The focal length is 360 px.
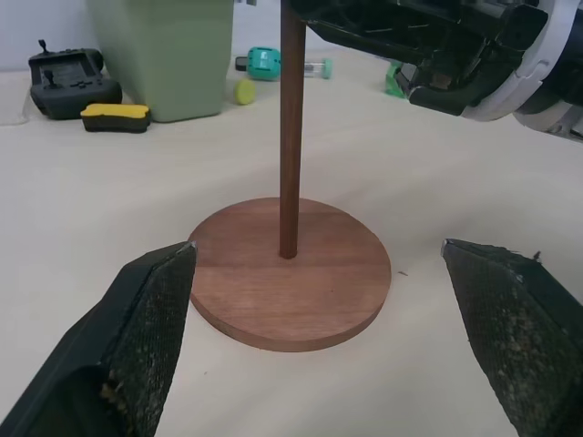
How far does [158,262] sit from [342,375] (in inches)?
5.53

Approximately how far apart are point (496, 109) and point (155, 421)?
0.168 meters

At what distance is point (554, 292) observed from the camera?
0.220ft

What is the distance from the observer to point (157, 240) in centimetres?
26.1

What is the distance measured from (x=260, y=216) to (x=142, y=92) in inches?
10.03

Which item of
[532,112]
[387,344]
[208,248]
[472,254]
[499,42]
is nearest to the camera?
[472,254]

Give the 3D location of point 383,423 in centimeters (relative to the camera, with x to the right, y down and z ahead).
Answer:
(4.2, 9.4, 16.7)

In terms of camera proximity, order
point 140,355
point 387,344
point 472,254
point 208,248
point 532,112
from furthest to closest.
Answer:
point 208,248 → point 387,344 → point 532,112 → point 472,254 → point 140,355

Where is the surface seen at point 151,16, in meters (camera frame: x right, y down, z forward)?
(-0.142, -0.207, 0.360)

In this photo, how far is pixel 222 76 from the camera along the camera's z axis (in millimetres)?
447

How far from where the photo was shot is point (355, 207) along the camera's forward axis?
1.045 ft

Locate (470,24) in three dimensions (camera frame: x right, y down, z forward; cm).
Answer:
(6.8, -7.6, 13.7)

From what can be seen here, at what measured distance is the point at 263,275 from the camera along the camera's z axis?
0.227 metres

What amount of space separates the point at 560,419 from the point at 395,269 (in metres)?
0.199

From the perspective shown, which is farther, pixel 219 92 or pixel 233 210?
pixel 219 92

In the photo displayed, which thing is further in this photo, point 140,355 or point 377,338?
point 377,338

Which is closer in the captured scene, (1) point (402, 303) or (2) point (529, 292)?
(2) point (529, 292)

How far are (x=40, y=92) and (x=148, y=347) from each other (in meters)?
0.460

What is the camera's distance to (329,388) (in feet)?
0.593

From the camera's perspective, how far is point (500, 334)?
0.250 ft

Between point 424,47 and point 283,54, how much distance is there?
0.059 m

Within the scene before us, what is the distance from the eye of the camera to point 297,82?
0.546 feet

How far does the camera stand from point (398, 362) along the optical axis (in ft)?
0.641
